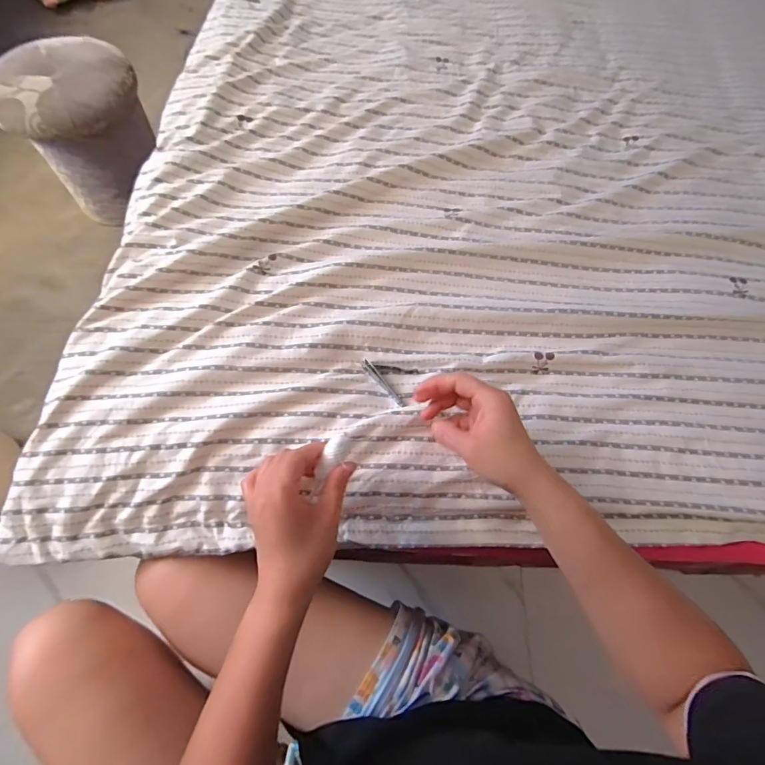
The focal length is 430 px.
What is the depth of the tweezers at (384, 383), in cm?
47.9
